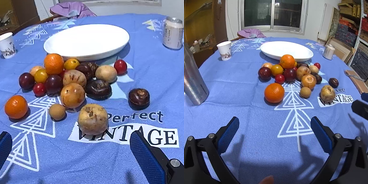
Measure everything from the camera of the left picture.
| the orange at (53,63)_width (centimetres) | 4.1 |
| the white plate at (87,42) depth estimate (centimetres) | 45.5 |
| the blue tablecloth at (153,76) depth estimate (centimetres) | 28.1 |
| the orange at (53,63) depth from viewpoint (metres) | 0.288 |
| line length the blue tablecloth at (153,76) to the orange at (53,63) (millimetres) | 214 |
